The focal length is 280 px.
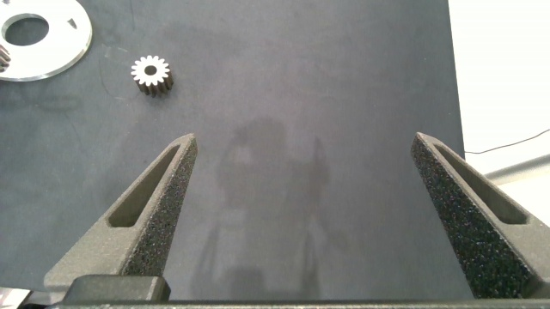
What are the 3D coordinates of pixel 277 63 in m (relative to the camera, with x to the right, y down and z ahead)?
(-0.002, -0.128, 0.388)

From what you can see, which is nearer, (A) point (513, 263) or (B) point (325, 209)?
(A) point (513, 263)

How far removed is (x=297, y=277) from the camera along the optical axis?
0.30 meters

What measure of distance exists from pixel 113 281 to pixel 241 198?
0.840 feet

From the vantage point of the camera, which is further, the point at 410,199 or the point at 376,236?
the point at 410,199

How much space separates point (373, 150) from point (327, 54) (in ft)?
0.51

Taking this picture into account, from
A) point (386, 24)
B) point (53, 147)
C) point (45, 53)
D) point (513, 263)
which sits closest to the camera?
point (513, 263)

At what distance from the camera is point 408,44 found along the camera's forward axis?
0.44 meters

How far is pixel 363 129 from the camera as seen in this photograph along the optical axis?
0.37 metres

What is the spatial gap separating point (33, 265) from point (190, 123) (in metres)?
0.21

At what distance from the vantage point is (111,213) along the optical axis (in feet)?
0.27

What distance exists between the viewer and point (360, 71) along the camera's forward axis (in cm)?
40.5

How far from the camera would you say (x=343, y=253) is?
31.4 centimetres

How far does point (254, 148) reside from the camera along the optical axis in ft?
1.12

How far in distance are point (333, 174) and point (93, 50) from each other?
342mm

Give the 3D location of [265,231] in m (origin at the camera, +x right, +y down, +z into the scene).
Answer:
(-0.015, 0.085, 0.309)

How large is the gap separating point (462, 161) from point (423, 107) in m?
0.34

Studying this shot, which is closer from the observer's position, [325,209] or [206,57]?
[325,209]

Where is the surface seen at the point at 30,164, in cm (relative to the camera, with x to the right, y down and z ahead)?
(-26.5, 1.0, 29.5)

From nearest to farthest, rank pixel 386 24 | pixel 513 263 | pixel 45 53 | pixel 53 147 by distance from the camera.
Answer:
pixel 513 263
pixel 53 147
pixel 45 53
pixel 386 24

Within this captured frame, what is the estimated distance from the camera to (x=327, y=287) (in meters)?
0.30

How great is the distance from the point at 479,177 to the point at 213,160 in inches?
10.84

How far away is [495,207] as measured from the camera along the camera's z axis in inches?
3.36
